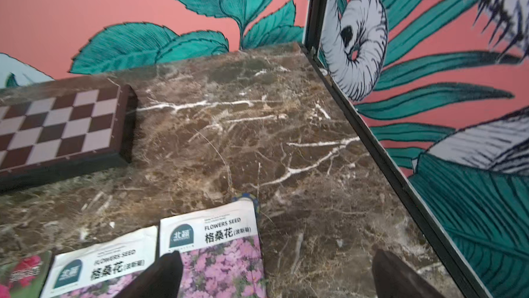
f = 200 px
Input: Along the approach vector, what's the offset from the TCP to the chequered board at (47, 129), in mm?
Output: 199
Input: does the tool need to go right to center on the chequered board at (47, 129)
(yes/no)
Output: No.
